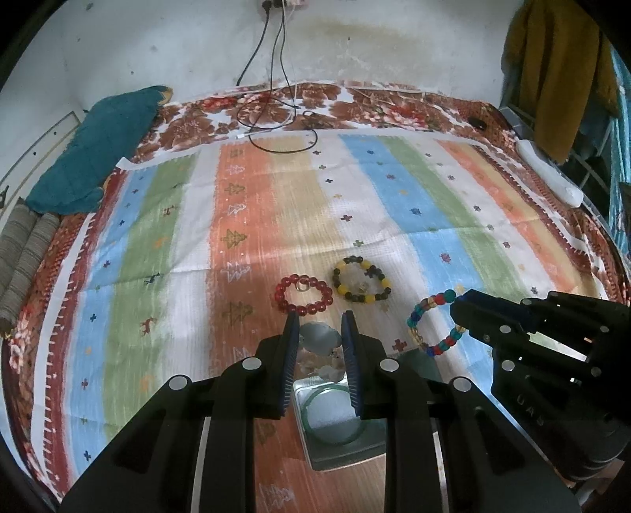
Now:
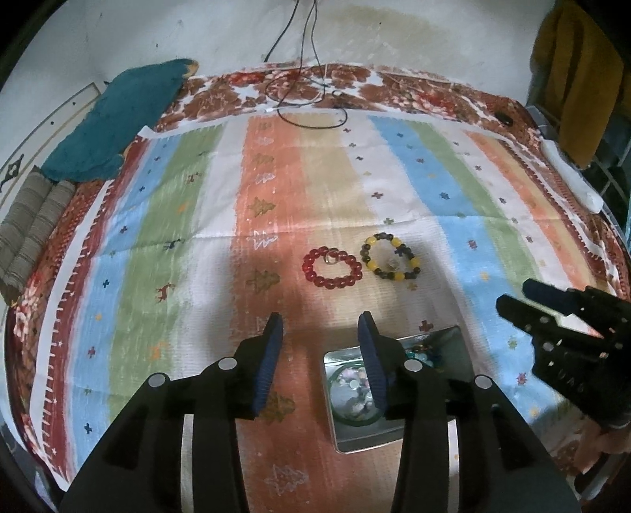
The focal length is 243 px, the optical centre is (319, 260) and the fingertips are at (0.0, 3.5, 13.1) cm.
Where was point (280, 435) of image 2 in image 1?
[263, 457]
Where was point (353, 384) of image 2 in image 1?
[328, 407]
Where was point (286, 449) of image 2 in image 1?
[270, 469]
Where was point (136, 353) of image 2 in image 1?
[126, 385]
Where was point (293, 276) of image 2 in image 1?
[266, 305]
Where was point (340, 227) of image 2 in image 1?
[310, 254]
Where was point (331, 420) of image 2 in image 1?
[305, 444]
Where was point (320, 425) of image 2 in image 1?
[299, 447]
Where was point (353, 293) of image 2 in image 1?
[325, 318]
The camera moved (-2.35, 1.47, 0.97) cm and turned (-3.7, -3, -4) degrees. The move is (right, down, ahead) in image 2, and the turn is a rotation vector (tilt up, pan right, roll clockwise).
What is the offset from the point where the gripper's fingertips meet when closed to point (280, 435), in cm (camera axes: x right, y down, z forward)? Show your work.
Match in image 1: (263, 457)
Lens distortion: too large to triangulate
Estimated depth ≈ 19.2 cm
Right of the camera ≈ -3.9 cm
Down from the camera ≈ 17.3 cm
From the fingertips = (right, down, depth) - fingertips = (-3.9, 17.3, 19.2) - (0.0, 3.5, 13.1) = (-3.9, 13.8, 6.1) cm
Would closing now pinch that exact spot? no
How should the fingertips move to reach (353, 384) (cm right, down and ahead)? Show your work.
Match in image 1: (328, 407)
Lens distortion: too large to triangulate
Estimated depth ≈ 22.7 cm
Right of the camera ≈ 3.5 cm
Down from the camera ≈ 12.9 cm
From the fingertips = (right, down, depth) - fingertips = (3.5, 12.9, 22.7) - (0.0, 3.5, 13.1) = (3.5, 9.4, 9.6) cm
Would closing now pinch that exact spot? no
